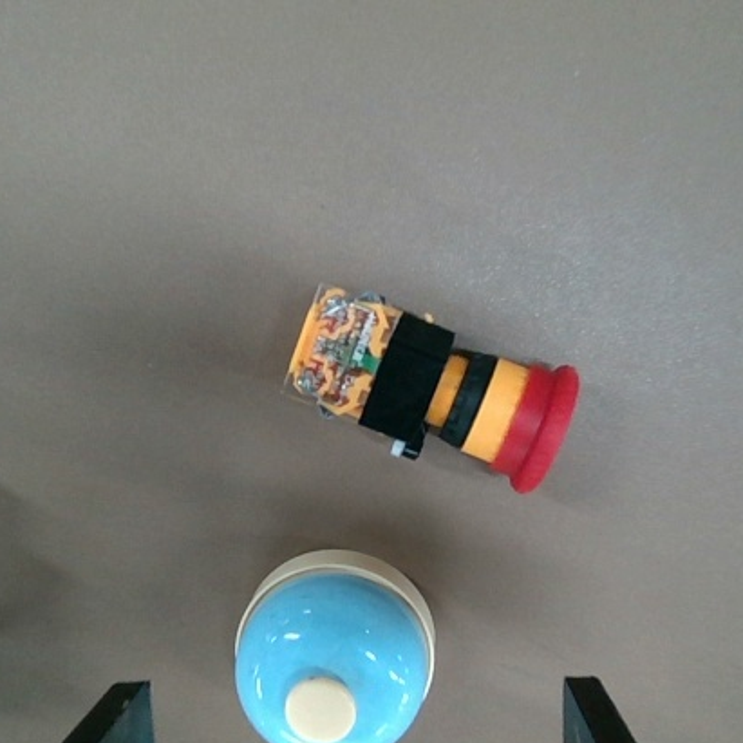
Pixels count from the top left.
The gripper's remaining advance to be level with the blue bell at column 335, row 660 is 3 cm.
